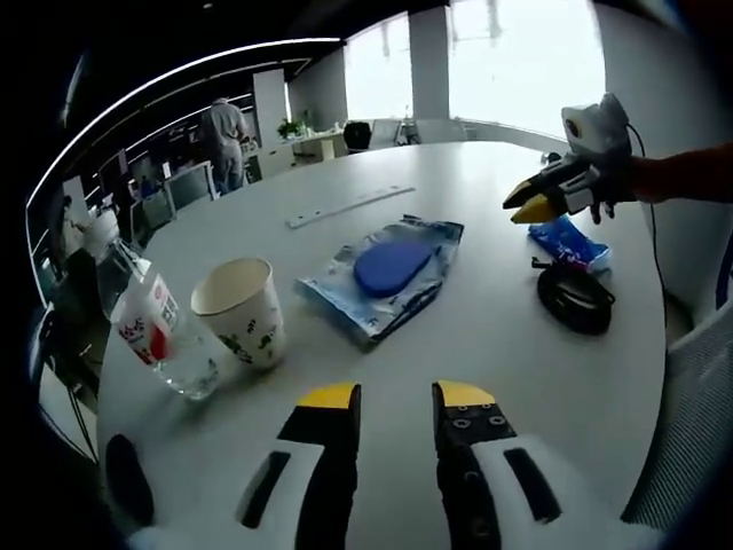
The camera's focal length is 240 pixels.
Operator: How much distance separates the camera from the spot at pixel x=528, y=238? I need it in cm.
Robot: Close to 33.9 cm.
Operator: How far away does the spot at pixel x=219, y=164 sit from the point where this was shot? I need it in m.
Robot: It's 1.699 m away.
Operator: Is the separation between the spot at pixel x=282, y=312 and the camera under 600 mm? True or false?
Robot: True.
